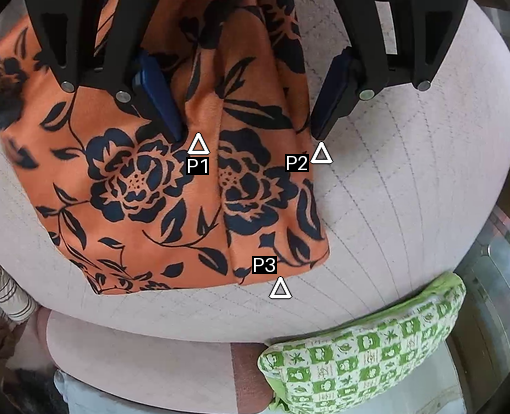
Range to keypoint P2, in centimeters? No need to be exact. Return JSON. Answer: {"value_cm": 14}
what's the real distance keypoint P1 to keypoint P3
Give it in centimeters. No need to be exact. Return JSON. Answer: {"value_cm": 20}
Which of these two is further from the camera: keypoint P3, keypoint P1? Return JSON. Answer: {"value": "keypoint P3"}
